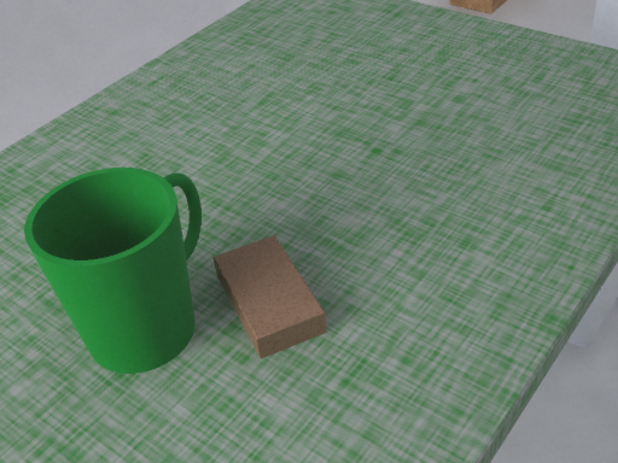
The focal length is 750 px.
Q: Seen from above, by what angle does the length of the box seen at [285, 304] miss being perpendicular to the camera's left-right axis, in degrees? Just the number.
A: 20
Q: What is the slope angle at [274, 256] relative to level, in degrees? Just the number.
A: 0
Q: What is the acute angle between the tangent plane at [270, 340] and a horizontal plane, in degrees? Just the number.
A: 89
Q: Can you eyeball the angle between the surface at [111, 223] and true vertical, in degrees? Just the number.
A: 4
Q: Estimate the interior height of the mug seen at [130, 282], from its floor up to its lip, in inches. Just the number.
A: 5
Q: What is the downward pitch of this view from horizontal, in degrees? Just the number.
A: 42
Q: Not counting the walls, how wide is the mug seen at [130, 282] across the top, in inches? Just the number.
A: 4
